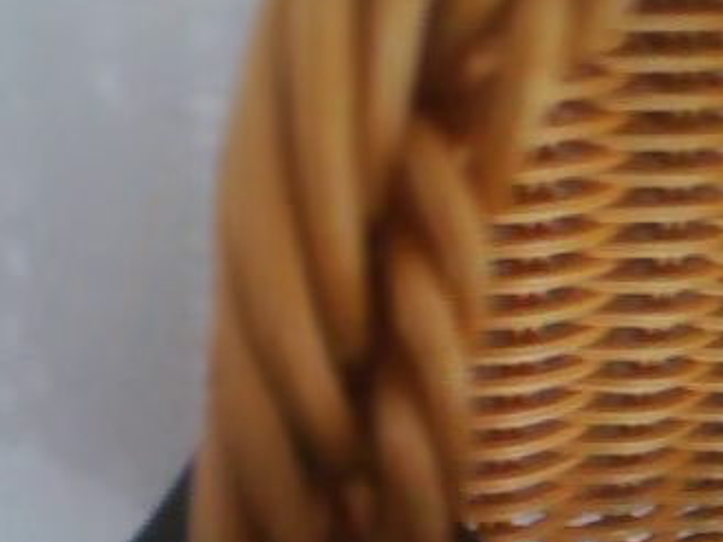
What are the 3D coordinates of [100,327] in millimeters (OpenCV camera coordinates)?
(-43, 9, 184)

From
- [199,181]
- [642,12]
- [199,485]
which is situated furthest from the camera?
[199,181]

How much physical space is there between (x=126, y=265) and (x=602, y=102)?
0.256 feet

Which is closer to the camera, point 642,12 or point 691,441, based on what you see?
point 642,12

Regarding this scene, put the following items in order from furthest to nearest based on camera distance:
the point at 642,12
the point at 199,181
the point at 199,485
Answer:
the point at 199,181 > the point at 642,12 > the point at 199,485

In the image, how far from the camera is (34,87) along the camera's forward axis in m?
0.168

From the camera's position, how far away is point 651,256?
169 millimetres

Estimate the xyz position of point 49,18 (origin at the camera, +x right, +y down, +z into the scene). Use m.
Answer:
(-0.046, -0.037, 0.165)

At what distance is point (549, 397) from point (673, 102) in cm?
4.7

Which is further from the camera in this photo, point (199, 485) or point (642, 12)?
point (642, 12)

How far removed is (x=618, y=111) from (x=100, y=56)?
76mm

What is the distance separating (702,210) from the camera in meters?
0.169

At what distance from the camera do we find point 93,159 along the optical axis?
174 mm

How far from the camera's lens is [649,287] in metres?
0.171

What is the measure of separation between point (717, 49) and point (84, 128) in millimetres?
92

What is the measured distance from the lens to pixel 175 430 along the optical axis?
7.69 inches

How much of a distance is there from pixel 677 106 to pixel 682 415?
0.051 m

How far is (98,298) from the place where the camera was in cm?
18.2

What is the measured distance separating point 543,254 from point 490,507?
42 millimetres

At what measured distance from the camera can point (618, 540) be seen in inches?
7.34

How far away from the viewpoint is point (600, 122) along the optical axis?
157 millimetres

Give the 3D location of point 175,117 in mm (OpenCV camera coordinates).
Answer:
(-29, -24, 176)
